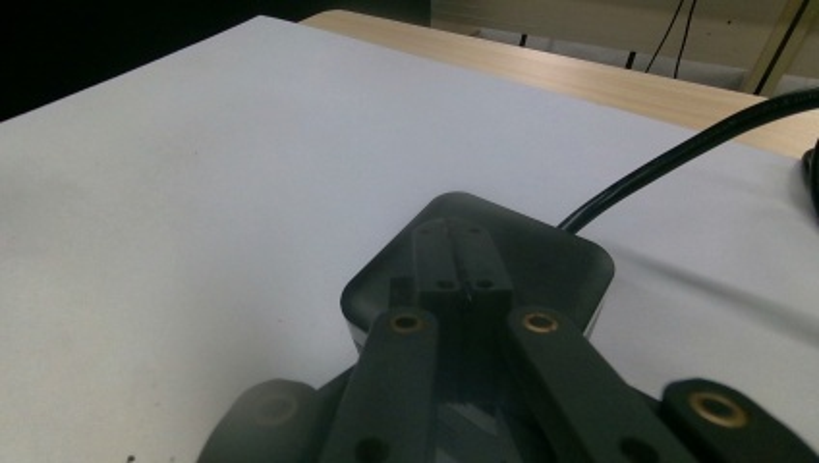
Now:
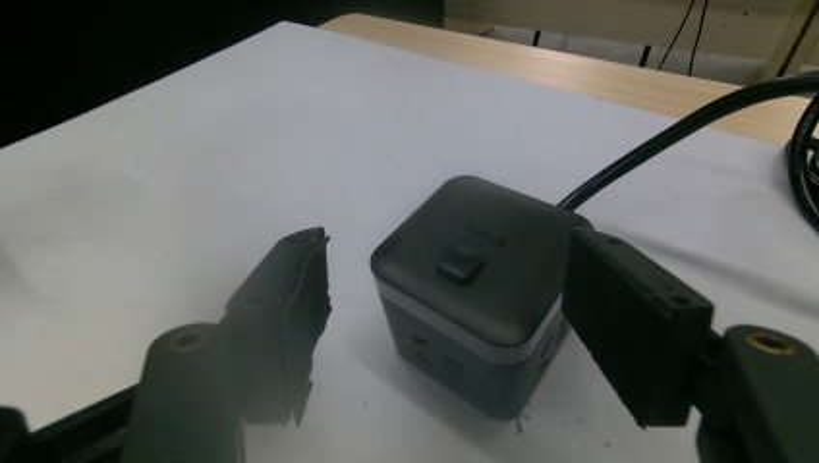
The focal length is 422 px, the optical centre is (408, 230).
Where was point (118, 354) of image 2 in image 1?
[44, 397]
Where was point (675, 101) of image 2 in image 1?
[671, 106]
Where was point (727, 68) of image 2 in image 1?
[710, 75]
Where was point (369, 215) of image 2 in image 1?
[347, 230]
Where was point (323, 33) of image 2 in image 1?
[304, 29]
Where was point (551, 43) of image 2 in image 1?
[538, 46]
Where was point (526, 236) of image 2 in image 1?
[531, 270]
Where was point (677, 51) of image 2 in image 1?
[662, 57]
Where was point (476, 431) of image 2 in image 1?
out of view
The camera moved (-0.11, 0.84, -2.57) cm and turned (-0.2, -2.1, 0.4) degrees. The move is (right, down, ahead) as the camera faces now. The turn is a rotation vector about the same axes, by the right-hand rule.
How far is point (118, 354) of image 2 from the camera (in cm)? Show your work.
Same point in image 1: (44, 397)
Lens distortion: small
Corrected for the turn = (44, 397) rotated by (0.2, 2.1, -0.4) degrees = (72, 393)
Shift in x = 72 - 118 = -46 px
Pixels from centre = 72 - 408 = -336 px
Depth = (focal length * move right - pixels from centre * move ahead) / shift = (422 * (-0.11) - (-336) * (-2.57)) / (-46) = (-46.42 - 863.52) / (-46) = -909.94 / (-46) = 19.8 cm
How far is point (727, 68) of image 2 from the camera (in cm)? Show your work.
Same point in image 1: (710, 75)
Lens distortion: small
Corrected for the turn = (710, 75) rotated by (0.2, 2.1, -0.4) degrees = (733, 67)
Shift in x = 733 - 727 = 6 px, too small to triangulate
Depth: about 111.3 cm
